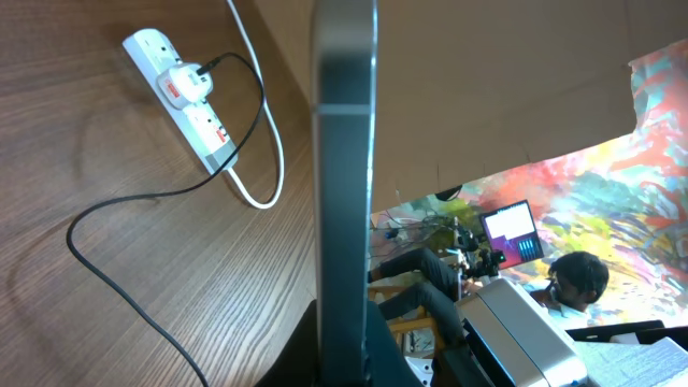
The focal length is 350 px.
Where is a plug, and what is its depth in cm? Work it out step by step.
Position in the image: (185, 85)
Opposite edges: (166, 96), (199, 74)
Size in pixels = sqrt((199 - 166)^2 + (96 - 74)^2) = 40 px
Actual size: about 5.0 cm
Depth = focal length * actual size / size in pixels = 350 * 5.0 / 40 = 43.8 cm
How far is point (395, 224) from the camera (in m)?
2.585
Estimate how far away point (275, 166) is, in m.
0.657
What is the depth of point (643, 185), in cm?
224.6
